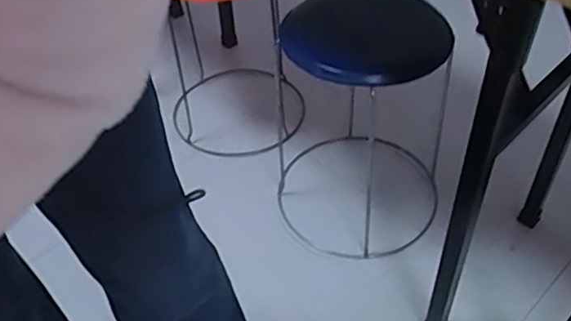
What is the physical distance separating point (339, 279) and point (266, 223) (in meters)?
0.213

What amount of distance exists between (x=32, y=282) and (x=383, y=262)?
0.680 m

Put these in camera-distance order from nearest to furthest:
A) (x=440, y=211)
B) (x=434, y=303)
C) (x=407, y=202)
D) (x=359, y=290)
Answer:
1. (x=434, y=303)
2. (x=359, y=290)
3. (x=440, y=211)
4. (x=407, y=202)

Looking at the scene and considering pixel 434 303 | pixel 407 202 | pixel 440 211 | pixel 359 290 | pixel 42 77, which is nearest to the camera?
pixel 42 77

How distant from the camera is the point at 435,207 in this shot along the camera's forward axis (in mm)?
1317

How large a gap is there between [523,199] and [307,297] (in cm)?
49.7

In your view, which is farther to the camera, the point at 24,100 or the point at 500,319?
the point at 500,319

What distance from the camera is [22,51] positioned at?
0.806ft

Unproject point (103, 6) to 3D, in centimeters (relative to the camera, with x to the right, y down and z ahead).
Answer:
(-7.6, -6.4, 24.8)

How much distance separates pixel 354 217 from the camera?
49.86 inches

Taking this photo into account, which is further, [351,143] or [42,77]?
[351,143]

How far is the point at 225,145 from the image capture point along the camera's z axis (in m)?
1.387

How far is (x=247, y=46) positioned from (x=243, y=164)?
0.560 m

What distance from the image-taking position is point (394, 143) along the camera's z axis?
1422 millimetres

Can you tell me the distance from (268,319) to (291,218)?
0.743 ft

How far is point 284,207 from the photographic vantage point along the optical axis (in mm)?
1345

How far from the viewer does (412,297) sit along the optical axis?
110.7cm

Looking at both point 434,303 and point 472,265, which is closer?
point 434,303

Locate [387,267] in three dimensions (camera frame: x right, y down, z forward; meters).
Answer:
(0.204, 0.214, 1.163)

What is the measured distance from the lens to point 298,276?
124.8cm

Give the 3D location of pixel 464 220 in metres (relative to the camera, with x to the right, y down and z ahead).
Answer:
(0.271, 0.092, 0.877)

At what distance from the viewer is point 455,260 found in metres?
0.937

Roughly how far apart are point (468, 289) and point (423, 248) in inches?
4.96
